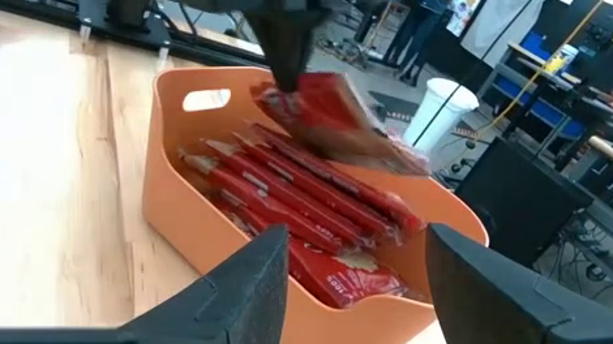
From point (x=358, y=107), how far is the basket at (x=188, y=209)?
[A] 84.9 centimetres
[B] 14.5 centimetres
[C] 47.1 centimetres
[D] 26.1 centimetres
B

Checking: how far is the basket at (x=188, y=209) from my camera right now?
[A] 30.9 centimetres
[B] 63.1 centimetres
A

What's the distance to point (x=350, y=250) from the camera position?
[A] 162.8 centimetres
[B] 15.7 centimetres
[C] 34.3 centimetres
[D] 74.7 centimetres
C

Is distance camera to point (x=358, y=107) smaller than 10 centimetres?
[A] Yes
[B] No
B

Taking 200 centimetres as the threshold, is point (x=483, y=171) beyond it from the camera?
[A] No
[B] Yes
B

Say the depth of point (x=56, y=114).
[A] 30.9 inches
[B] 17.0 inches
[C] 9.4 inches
B

